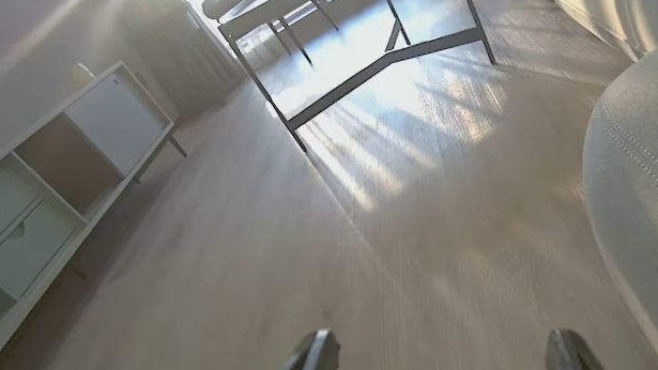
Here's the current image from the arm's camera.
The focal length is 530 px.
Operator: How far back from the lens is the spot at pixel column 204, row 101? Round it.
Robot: 3.9 metres
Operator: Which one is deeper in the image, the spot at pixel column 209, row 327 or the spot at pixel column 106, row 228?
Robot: the spot at pixel column 106, row 228
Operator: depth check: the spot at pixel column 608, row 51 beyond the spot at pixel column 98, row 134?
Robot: no
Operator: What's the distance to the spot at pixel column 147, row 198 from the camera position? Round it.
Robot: 2.7 metres
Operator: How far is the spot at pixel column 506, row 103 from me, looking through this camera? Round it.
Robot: 1.4 metres
